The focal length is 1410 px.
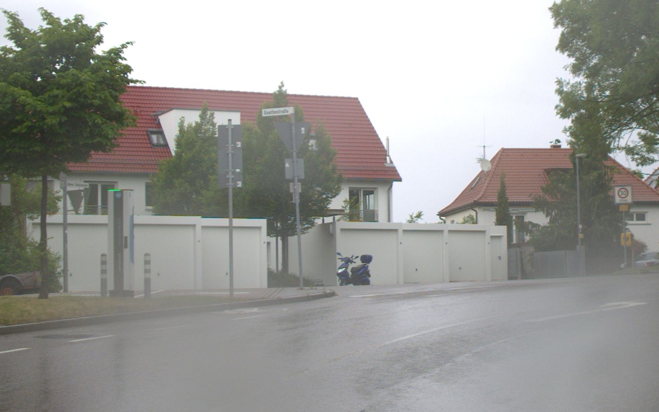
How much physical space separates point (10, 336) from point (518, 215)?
195ft

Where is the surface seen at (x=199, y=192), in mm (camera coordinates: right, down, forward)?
(-5549, -571, 60010)

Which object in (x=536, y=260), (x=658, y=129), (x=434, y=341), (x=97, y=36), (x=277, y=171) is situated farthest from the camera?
(x=536, y=260)

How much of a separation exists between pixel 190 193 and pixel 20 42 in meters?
38.1

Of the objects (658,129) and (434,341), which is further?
(658,129)

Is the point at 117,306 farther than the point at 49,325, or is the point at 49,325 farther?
the point at 117,306

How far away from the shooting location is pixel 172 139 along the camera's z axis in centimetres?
6817

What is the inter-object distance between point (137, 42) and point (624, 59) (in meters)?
25.4

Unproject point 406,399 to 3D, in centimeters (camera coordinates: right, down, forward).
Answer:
(60, 151, 1099)

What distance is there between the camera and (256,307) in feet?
74.4

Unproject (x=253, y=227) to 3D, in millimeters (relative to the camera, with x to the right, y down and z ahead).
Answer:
(-2738, 772, 50835)

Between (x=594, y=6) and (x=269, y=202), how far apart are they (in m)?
13.8

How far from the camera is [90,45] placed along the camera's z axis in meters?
22.5

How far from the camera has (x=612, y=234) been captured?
232 feet

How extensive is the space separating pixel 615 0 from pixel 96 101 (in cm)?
2697

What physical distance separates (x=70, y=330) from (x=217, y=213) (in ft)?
105

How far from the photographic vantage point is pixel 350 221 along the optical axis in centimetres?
5680

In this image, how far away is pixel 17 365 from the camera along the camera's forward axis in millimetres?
13867

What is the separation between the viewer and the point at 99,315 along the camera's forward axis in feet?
65.6

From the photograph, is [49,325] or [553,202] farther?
[553,202]

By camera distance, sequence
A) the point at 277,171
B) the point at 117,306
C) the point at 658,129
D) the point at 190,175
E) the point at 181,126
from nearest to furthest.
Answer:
1. the point at 117,306
2. the point at 277,171
3. the point at 658,129
4. the point at 190,175
5. the point at 181,126

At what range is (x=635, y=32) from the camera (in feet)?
147

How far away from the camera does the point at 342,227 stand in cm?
5734
